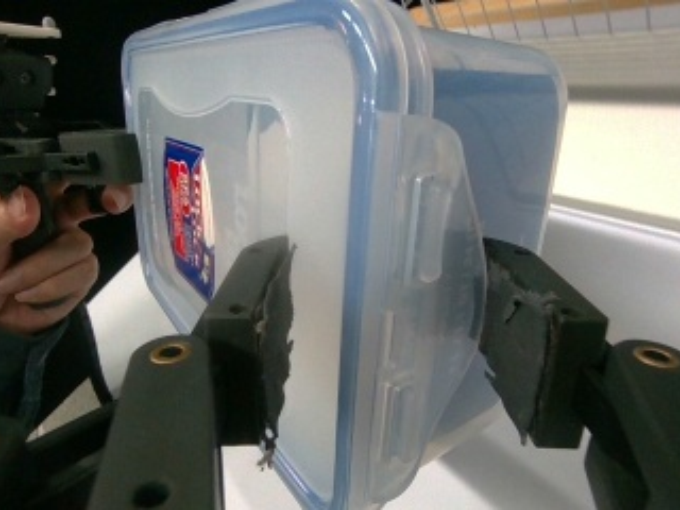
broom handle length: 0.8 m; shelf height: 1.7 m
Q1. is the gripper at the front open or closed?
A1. it's partly open, with its jaws on either side of the edge of a plastic box.

Q2. Tell me if the container @ <292, 128> is beyond 6 cm from the camera.
A2. Yes

Q3. Can you tell if the surface at <462, 230> is more than 5.6 cm away from the camera?
A3. Yes

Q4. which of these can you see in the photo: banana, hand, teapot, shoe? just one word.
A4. hand

Q5. Which is nearest the camera out of the surface at <392, 100> and the surface at <296, 124>?
A5. surface at <392, 100>

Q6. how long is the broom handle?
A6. the broom handle is 0.8 m long.

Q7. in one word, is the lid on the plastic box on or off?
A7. on

